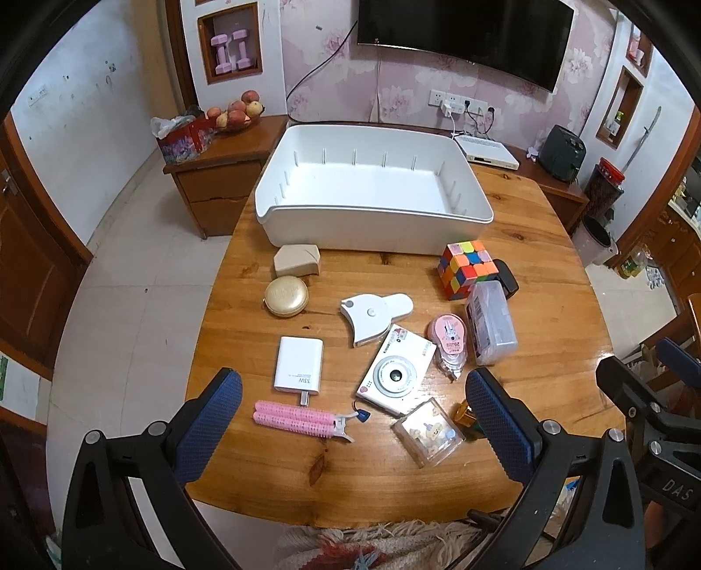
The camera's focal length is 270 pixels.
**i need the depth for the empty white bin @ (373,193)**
43.6 cm

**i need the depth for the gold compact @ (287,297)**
30.9 cm

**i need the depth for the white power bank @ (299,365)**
25.5 cm

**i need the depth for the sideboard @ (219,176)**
91.2 cm

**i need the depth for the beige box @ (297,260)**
32.8 cm

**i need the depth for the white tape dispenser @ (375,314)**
29.8 cm

